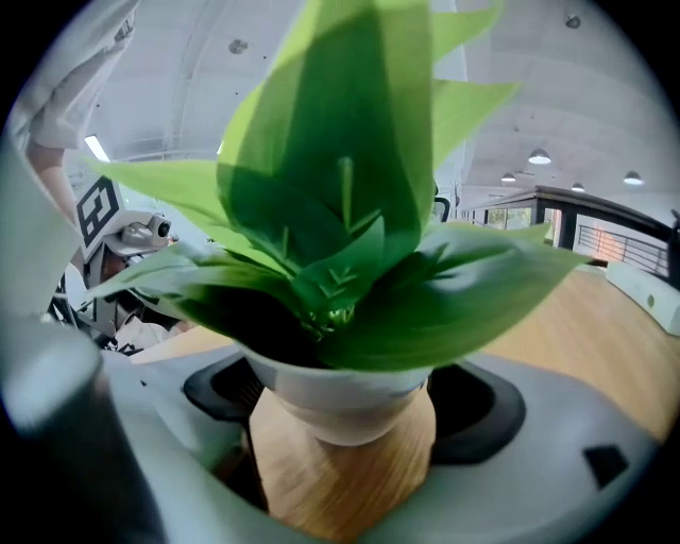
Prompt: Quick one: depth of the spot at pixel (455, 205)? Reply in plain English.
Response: 3.92 m from the camera.

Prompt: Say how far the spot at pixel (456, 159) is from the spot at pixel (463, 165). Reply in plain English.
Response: Looks like 0.67 m.

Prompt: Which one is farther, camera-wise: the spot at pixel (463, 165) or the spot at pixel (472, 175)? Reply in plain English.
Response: The spot at pixel (472, 175), it's more distant.

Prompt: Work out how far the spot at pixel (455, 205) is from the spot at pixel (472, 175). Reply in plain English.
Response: roughly 2.42 m

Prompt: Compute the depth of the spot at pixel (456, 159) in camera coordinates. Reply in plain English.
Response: Its depth is about 3.52 m.

